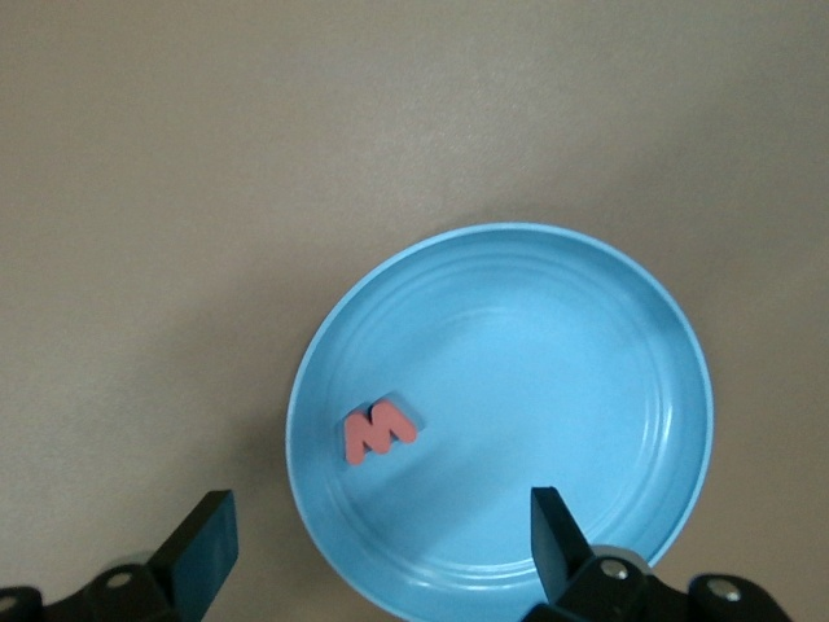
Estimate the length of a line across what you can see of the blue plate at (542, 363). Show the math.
Real size ≈ 19.5 cm
Edge pixels: (297, 502), (694, 337)
Size in the image = sqrt((694 - 297)^2 + (502 - 337)^2) = 430 px
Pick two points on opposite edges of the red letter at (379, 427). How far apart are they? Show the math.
Real size ≈ 3.0 cm
Edge pixels: (346, 442), (404, 417)
Size in the image = sqrt((404 - 346)^2 + (442 - 417)^2) = 63 px
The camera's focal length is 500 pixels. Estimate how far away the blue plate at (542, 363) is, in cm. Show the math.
Distance = focal length * real size / size in the image = 500 * 19.5 / 430 = 22.7 cm
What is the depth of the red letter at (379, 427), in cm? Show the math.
Distance = focal length * real size / size in the image = 500 * 3.0 / 63 = 23.8 cm
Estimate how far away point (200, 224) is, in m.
0.231
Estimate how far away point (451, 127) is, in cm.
23.4
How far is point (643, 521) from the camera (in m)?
0.248
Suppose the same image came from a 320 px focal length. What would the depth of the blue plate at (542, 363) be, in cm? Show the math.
Distance = focal length * real size / size in the image = 320 * 19.5 / 430 = 14.5 cm
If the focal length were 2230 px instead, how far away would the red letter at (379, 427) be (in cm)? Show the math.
Distance = focal length * real size / size in the image = 2230 * 3.0 / 63 = 106.2 cm
